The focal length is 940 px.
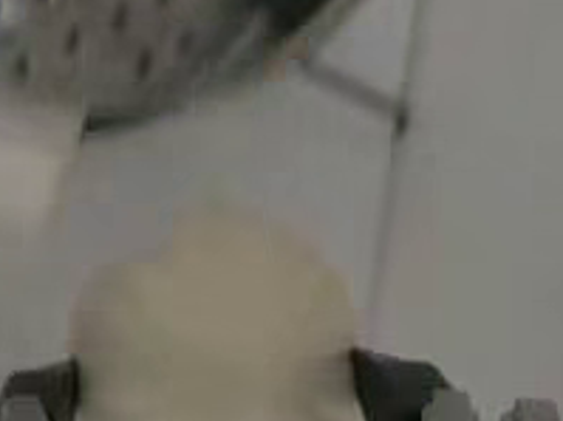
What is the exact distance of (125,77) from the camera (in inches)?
15.31

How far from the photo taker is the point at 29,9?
36.7cm

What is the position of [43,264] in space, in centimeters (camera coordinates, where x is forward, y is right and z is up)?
(51.3, -13.4, -3.0)

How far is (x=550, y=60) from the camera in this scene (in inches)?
22.78

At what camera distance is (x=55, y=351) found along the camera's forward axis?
515 mm

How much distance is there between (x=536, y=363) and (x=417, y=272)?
0.111 m

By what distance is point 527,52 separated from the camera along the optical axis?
59.3 centimetres

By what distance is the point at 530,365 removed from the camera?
0.527m

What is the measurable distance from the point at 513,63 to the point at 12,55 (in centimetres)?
34.8

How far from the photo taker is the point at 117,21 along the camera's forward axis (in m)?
0.388

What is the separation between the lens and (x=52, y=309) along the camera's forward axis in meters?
0.515

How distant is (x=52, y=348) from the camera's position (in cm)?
51.4

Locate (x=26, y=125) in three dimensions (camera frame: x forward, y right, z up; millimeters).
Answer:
(307, -86, 29)

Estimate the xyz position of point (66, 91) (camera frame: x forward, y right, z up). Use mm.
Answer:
(375, -89, 49)
